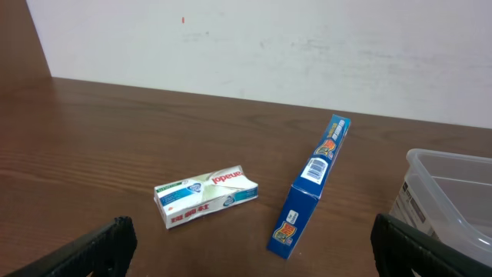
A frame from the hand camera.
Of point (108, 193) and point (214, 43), point (214, 43) is higher.
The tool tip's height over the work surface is 0.17 m.
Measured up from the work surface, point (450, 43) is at 0.18 m.
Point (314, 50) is 0.13 m above the work surface.
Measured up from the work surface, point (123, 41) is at 0.11 m.
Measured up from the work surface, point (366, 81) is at 0.08 m.
